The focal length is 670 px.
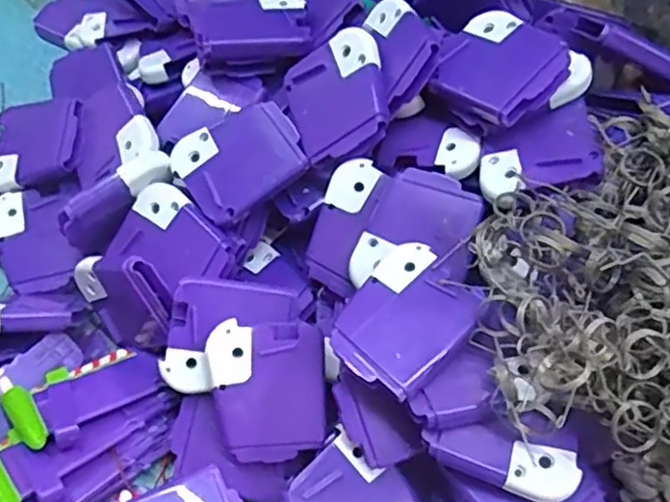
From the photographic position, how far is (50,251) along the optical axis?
1.173 feet

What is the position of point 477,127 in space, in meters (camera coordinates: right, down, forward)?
(0.067, -0.058, 0.313)

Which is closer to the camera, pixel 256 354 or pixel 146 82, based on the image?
pixel 256 354

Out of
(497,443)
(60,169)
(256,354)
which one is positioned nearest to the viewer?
(497,443)

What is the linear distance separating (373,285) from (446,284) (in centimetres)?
3.1

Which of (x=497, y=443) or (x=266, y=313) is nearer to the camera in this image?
(x=497, y=443)

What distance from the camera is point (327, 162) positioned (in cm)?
32.5

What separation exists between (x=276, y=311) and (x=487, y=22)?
0.567ft

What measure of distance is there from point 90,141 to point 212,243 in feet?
0.336

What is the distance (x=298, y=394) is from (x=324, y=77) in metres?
0.156

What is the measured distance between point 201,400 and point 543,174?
18.7 cm

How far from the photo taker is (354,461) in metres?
0.295

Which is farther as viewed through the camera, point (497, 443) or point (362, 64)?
point (362, 64)

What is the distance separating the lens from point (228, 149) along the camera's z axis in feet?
1.111

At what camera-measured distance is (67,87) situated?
1.291 ft

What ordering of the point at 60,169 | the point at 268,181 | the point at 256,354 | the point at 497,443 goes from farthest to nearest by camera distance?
1. the point at 60,169
2. the point at 268,181
3. the point at 256,354
4. the point at 497,443

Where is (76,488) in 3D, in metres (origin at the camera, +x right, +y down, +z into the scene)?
(-0.114, 0.104, 0.293)

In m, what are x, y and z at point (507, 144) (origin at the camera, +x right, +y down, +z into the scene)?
(0.081, -0.050, 0.311)

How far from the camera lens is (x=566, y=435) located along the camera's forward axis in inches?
10.43

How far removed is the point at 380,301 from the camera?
11.18 inches

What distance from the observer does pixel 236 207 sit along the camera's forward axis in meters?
0.327

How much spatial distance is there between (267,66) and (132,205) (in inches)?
4.03

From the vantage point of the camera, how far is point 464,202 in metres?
0.308
